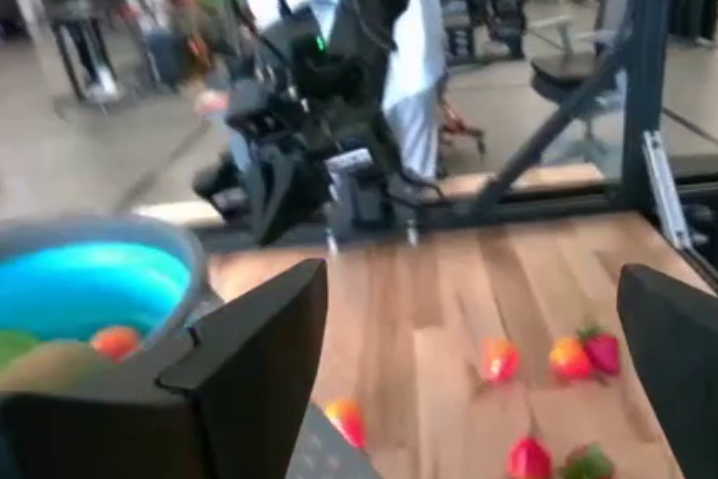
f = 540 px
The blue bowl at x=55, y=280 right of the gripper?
No.
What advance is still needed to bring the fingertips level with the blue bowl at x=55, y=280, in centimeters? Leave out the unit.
19
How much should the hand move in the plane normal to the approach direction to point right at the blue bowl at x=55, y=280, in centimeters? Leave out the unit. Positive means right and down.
(-23, 10)
